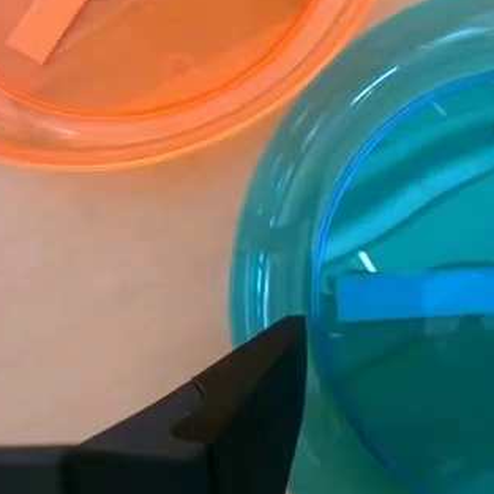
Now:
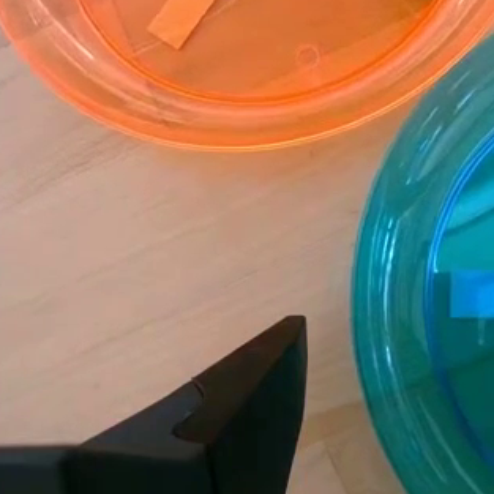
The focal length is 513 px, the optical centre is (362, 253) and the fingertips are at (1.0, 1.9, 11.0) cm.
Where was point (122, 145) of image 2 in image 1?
out of view
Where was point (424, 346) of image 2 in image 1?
[310, 352]
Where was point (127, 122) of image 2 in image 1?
out of view
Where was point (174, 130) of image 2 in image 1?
[39, 150]
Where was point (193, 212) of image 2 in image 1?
[69, 234]
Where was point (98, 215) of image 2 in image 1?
out of view
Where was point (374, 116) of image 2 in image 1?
[249, 123]
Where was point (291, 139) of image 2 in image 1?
[164, 153]
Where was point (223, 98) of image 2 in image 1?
[92, 114]
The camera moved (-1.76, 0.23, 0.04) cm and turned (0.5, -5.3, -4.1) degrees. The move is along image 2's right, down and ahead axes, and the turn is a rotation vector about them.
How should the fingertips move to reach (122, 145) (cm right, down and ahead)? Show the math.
In image 1: out of view, so can't triangulate
Depth ≈ 14.2 cm
Right of the camera = (x - centre x) × depth / focal length = (122 - 362) × 14.2 / 513 = -6.6 cm
Down from the camera = (y - centre y) × depth / focal length = (145 - 253) × 14.2 / 513 = -3.0 cm
From the fingertips = (right, down, depth) - fingertips = (-6.6, -3.0, 14.2) - (1.0, 1.9, 11.0) = (-7.6, -4.9, 3.2) cm
Between the fingers? no
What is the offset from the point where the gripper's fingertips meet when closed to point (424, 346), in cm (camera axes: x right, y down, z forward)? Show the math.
In image 1: (310, 352)
Lens distortion: small
Corrected for the turn = (310, 352) rotated by (-0.5, 5.3, 4.1) degrees = (350, 354)
Disparity in x = 350 - 424 = -74 px
Pixels from centre = 350 - 362 = -12 px
Depth = (focal length × move right - pixels from centre × move ahead) / disparity = (513 × (-1.76) - (-12) × 0.04) / (-74) = (-902.88 - (-0.48)) / (-74) = -902.4 / (-74) = 12.2 cm
Right of the camera = (x - centre x) × depth / focal length = (424 - 362) × 12.2 / 513 = 1.5 cm
Down from the camera = (y - centre y) × depth / focal length = (346 - 253) × 12.2 / 513 = 2.2 cm
From the fingertips = (right, down, depth) - fingertips = (1.5, 2.2, 12.2) - (1.0, 1.9, 11.0) = (0.5, 0.3, 1.2) cm
Between the fingers? maybe
